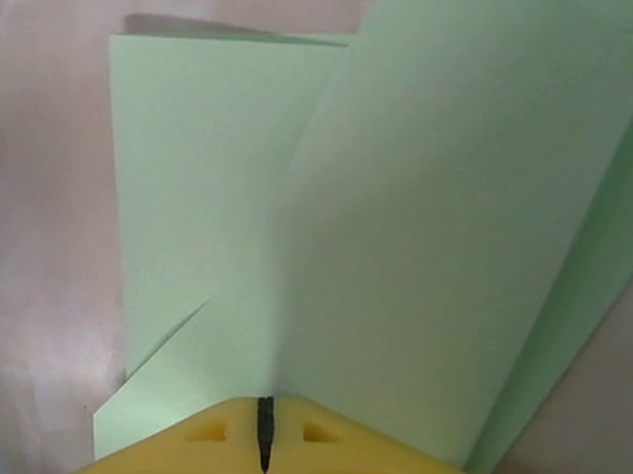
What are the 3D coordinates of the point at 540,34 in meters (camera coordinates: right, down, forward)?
(0.022, -0.020, 0.065)

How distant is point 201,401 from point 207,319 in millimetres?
14

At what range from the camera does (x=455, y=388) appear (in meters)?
0.080

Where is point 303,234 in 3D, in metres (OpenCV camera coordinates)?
(-0.002, 0.000, 0.086)

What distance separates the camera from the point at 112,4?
9.6 centimetres

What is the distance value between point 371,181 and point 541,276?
2.2 centimetres

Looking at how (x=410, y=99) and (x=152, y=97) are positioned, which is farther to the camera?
(x=152, y=97)

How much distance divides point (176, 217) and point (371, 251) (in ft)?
0.108

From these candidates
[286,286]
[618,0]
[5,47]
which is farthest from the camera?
[5,47]

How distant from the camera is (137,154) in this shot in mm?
100

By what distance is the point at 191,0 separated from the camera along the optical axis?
0.288ft

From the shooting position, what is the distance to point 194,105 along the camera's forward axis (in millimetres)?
91

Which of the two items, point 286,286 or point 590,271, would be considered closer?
point 590,271

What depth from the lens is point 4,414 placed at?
145 millimetres

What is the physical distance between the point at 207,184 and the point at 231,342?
0.079 ft

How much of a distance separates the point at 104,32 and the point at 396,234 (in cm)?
5.6

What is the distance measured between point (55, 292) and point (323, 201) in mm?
66

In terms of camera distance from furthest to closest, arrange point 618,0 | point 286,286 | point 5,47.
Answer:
point 5,47, point 286,286, point 618,0

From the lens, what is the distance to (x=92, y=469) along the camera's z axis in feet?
0.235

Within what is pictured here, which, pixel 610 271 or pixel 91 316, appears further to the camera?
pixel 91 316

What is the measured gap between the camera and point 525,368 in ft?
0.248

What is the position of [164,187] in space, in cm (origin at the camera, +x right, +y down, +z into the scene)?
(-2.3, -0.7, 9.8)

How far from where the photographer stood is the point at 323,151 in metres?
0.081
